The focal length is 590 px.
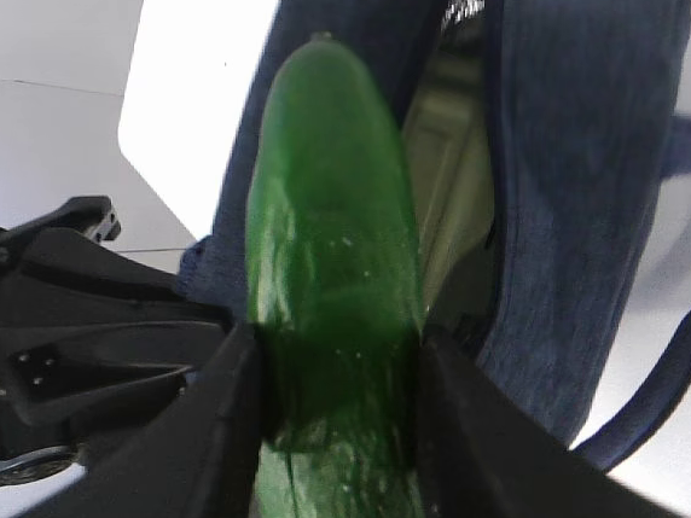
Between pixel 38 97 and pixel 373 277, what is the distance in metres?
1.29

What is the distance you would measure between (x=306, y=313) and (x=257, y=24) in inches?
18.74

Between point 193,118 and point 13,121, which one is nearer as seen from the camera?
point 193,118

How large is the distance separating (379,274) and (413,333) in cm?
1.3

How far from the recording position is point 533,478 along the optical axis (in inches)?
2.74

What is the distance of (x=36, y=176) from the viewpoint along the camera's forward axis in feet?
3.87

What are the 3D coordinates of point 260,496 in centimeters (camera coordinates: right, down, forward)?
(-1.6, 4.6, 11.6)

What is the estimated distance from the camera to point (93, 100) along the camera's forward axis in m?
1.27

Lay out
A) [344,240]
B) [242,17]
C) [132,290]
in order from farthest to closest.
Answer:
1. [242,17]
2. [132,290]
3. [344,240]

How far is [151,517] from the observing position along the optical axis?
62 mm

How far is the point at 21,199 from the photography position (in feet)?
3.77

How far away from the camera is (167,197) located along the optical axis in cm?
65.9

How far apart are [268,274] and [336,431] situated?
0.098ft

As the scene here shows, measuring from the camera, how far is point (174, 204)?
64.9 centimetres

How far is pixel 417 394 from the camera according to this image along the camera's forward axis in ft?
0.35

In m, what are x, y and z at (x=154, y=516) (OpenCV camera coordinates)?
(-0.020, 0.026, 0.062)

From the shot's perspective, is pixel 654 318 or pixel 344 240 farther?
pixel 654 318
